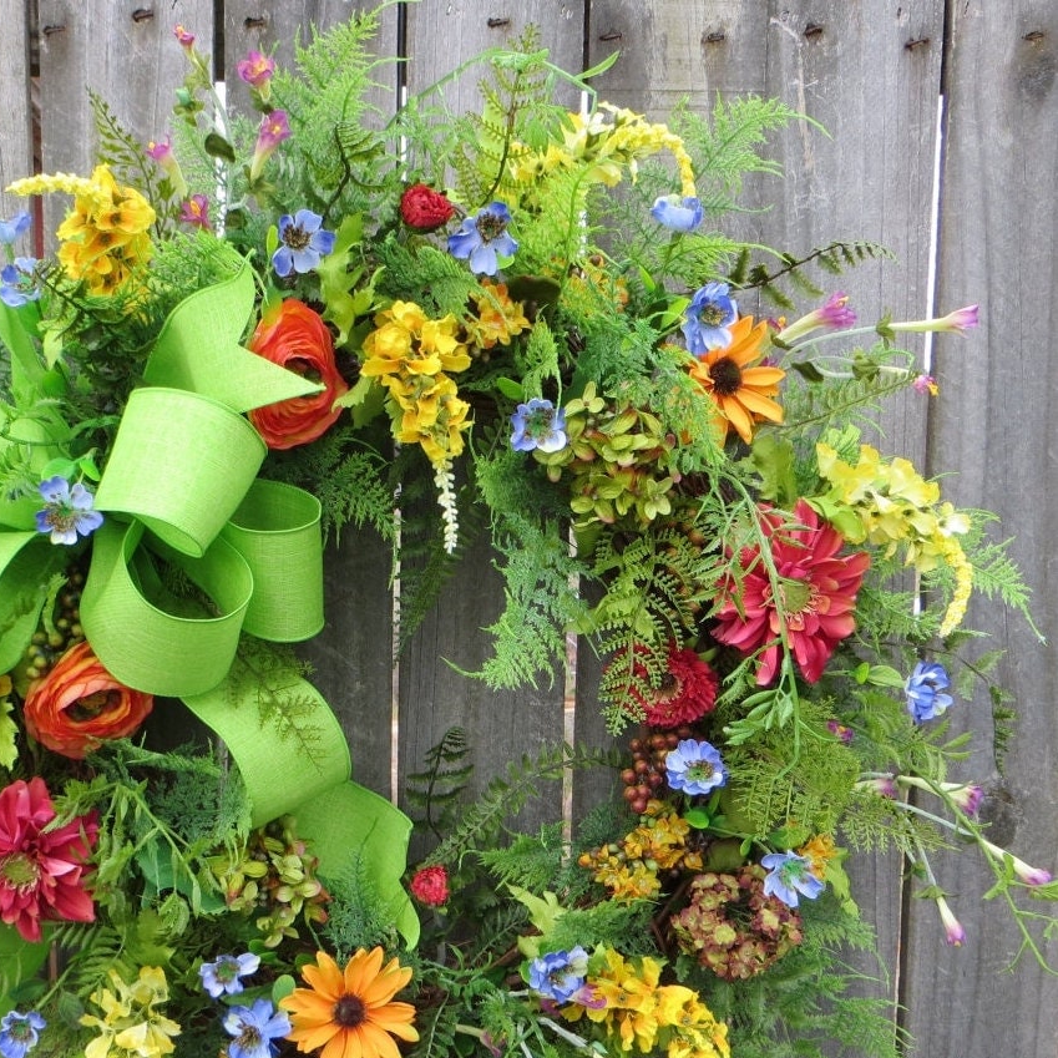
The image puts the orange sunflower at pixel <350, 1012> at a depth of 32.3 in.
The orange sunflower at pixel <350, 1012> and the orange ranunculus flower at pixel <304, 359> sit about 14.8 in from each other.
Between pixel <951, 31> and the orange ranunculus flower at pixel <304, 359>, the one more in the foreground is the orange ranunculus flower at pixel <304, 359>.
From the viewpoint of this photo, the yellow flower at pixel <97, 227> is 29.6 in away.
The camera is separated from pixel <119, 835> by 31.5 in.
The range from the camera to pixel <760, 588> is 31.2 in.
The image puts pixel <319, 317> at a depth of 31.5 in.
